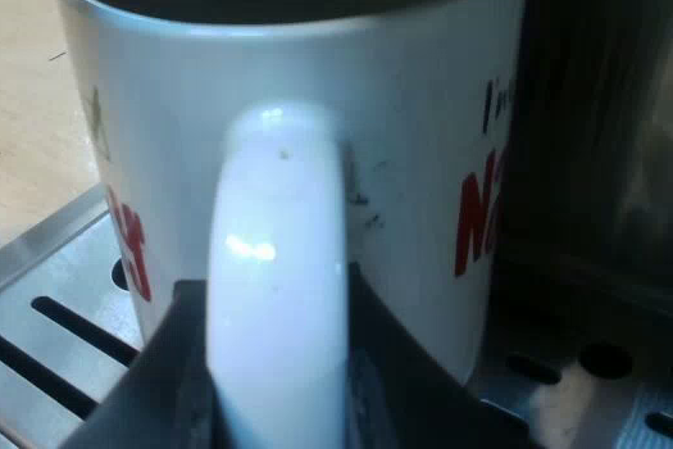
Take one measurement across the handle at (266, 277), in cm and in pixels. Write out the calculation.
Actual size ≈ 1.7 cm
Edge pixels: (208, 277), (348, 277)
Size in pixels = 348 - 208 = 140 px
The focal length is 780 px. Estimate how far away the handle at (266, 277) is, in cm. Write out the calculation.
Depth = focal length * actual size / size in pixels = 780 * 1.7 / 140 = 9.5 cm
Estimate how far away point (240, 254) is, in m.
0.094
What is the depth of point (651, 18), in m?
0.154
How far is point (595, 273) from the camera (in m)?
0.191
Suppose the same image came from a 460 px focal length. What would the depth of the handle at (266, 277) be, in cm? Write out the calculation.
Depth = focal length * actual size / size in pixels = 460 * 1.7 / 140 = 5.6 cm
